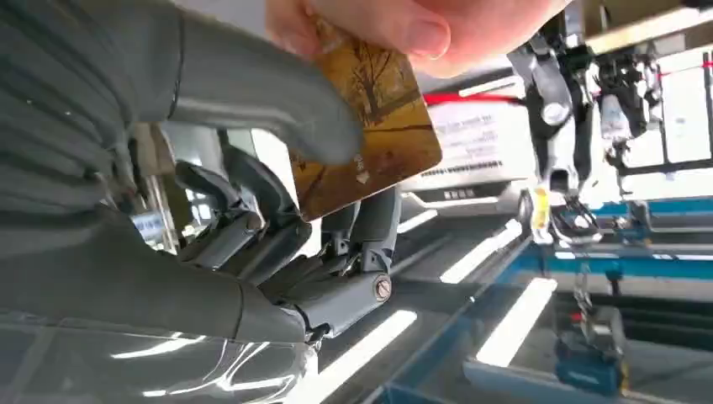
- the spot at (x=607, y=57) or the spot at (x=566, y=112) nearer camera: The spot at (x=566, y=112)
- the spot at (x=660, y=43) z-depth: 3.4 m
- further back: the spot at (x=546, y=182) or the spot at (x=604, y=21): The spot at (x=604, y=21)
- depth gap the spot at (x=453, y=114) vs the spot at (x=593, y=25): 5.7 m
